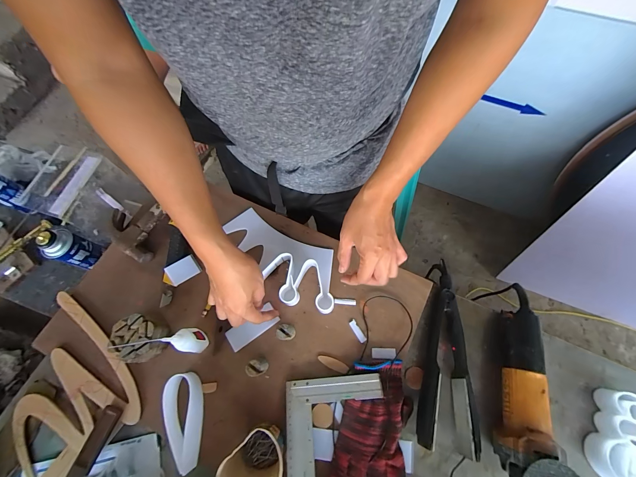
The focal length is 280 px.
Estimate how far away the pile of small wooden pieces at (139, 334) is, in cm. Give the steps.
Opposite edges: (110, 334), (168, 334)
True size ≈ 9.8 cm
Size in pixels = 168 − 110 = 58 px
Distance from the camera = focal length × true size / size in pixels = 280 × 9.8 / 58 = 47.3 cm
